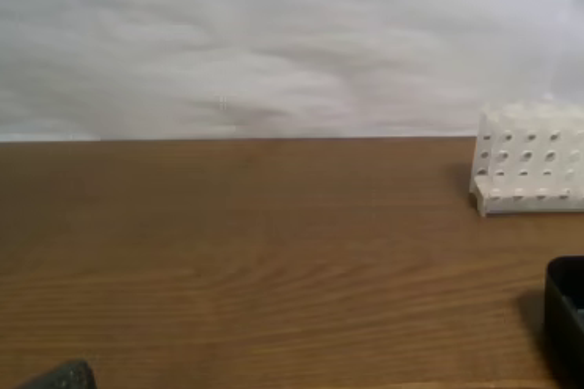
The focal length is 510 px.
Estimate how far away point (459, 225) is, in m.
0.470
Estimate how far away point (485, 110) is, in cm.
46.6
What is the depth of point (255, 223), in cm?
47.2
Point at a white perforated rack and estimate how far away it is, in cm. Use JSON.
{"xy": [569, 157], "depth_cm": 45.6}
